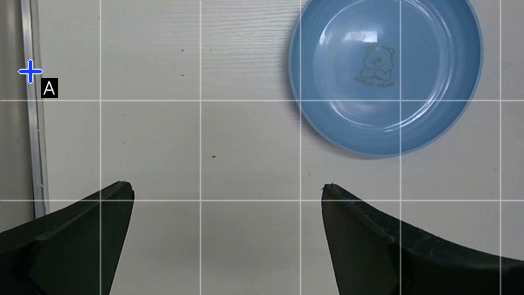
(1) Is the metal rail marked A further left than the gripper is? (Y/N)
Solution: Y.
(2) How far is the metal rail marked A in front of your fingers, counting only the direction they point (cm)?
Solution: Approximately 23.2 cm.
